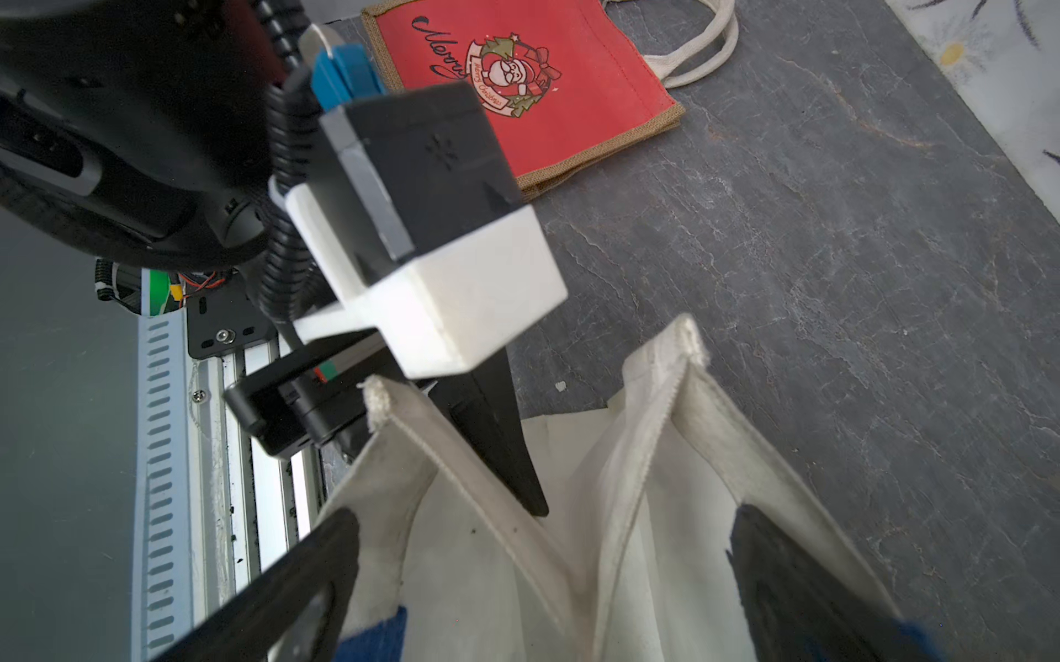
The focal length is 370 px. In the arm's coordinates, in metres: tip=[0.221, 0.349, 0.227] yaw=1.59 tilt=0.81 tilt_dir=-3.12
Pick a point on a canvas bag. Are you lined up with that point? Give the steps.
Canvas bag: at (568, 88)
Where the gripper would land if lowered vertically: (541, 489)
Error right in the image ≈ 0.027 m
Error up in the image ≈ 0.357 m
Image right, in the arm's axes = (cos(yaw), sin(yaw)) = (cos(1.59), sin(1.59)) = (-0.019, 1.000)
Image up, in the arm's axes = (-sin(yaw), cos(yaw)) = (-1.000, -0.019)
Move = error right × image right + error up × image up = 0.027 × (-0.019, 1.000) + 0.357 × (-1.000, -0.019) = (-0.358, 0.020) m
Goal = tip + move = (0.221, 0.349) + (-0.358, 0.020) = (-0.137, 0.369) m
Length of the move = √((-0.358)² + 0.020²) = 0.359 m
Lined up (within 0.02 m)? 0.359 ≥ 0.02, so no
